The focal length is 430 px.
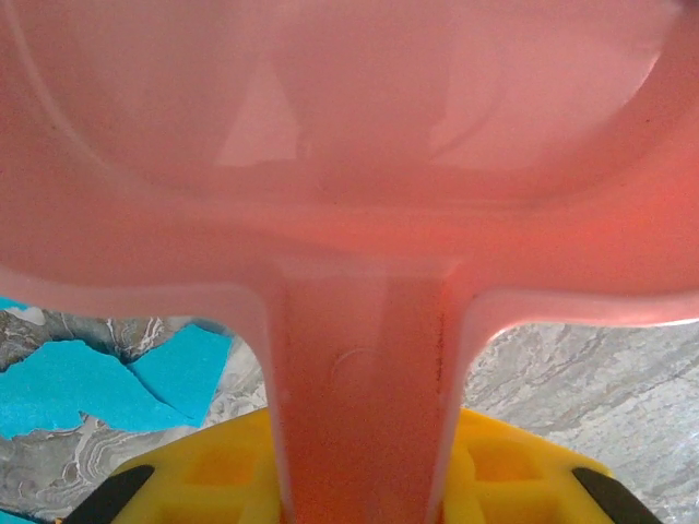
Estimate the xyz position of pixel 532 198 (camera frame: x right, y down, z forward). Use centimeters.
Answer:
(3.2, -1.2, 7.7)

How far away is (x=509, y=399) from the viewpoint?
14.1 centimetres

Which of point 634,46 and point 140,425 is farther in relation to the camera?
point 140,425

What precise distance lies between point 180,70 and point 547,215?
0.069 m

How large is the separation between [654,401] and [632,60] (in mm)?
115

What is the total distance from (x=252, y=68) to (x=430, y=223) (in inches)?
1.62

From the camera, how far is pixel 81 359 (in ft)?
0.439

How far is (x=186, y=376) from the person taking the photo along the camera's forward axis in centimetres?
13.9

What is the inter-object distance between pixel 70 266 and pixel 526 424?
0.144 m

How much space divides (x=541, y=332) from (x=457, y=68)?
0.083m

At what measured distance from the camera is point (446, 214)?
0.076 meters

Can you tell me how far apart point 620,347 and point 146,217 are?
13.1 cm

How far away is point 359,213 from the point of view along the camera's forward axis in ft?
0.247

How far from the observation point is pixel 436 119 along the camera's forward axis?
0.251 feet

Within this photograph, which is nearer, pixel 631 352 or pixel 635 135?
pixel 635 135

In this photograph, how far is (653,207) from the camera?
2.64 inches

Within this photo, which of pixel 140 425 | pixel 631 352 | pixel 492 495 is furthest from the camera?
pixel 140 425

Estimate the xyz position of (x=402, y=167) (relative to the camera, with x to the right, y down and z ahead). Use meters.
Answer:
(0.009, -0.017, 0.079)

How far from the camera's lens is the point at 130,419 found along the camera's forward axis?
15.2 centimetres

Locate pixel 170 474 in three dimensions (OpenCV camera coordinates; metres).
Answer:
(-0.027, 0.031, 0.063)

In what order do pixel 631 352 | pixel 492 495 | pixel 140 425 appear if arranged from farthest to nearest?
pixel 140 425
pixel 631 352
pixel 492 495

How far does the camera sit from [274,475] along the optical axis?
0.063 m
